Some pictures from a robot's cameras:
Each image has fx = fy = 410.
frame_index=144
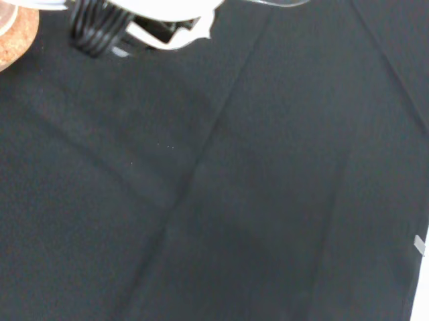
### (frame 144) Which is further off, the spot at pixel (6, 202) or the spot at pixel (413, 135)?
The more distant is the spot at pixel (413, 135).

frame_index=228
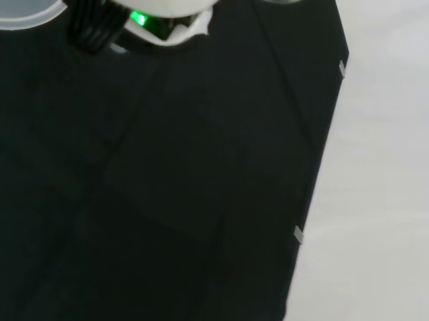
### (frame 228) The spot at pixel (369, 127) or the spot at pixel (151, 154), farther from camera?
The spot at pixel (369, 127) is further.

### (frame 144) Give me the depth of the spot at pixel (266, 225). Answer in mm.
436 millimetres, roughly.

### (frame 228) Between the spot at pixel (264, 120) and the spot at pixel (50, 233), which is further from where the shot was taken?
The spot at pixel (264, 120) sits farther back.

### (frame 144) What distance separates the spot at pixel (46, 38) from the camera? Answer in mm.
I'd say 292 millimetres.

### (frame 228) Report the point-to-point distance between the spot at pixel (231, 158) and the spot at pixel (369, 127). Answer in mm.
About 422 millimetres apart.

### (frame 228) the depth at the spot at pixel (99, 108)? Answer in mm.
384 millimetres.

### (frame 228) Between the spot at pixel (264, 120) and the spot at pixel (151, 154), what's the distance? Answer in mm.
I'd say 271 millimetres.

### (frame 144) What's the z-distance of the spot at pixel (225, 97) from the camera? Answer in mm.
Roughly 406 millimetres from the viewpoint.

